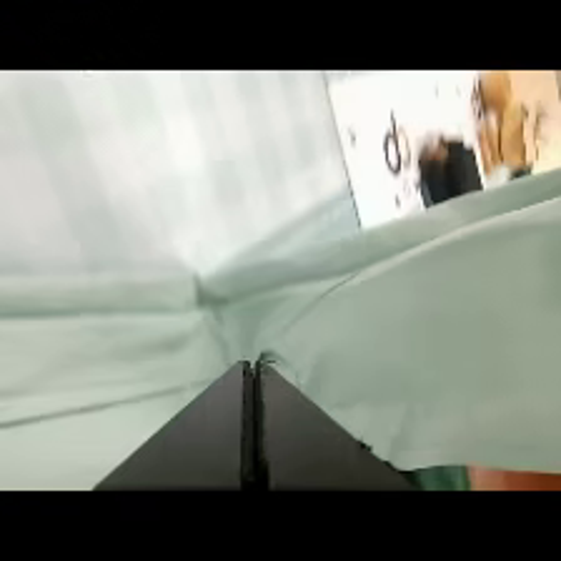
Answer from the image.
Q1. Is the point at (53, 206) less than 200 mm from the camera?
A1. nope

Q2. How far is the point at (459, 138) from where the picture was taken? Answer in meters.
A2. Around 1.103 m.

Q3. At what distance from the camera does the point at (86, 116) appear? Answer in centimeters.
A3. Maybe 38.6 cm.

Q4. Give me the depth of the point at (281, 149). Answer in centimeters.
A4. 58.6 cm or so.

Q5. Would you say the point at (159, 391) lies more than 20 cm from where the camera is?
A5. yep

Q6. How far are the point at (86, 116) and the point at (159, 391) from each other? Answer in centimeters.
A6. My estimate is 19.3 cm.

